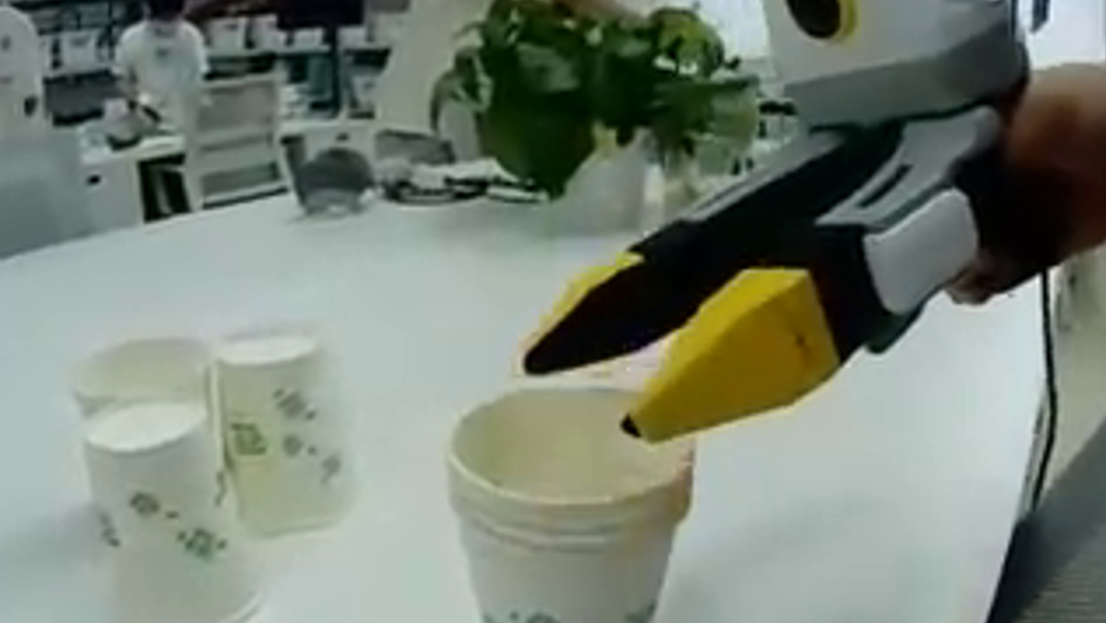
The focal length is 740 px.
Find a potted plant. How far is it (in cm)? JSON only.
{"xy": [579, 96], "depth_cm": 81.6}
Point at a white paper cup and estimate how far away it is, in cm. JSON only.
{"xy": [148, 453], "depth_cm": 24.0}
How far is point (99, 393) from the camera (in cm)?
28.7
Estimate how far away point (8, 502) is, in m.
0.340
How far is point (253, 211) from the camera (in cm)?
115.8
